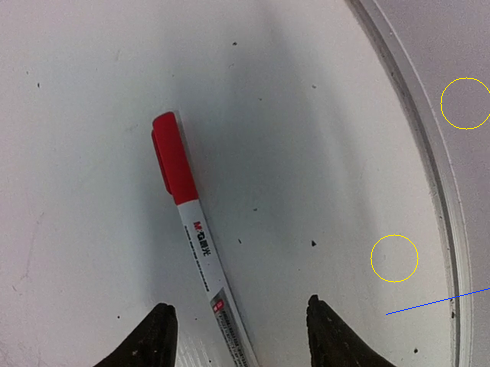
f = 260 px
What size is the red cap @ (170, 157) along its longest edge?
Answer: 4.2 cm
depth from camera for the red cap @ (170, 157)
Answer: 11.7 cm
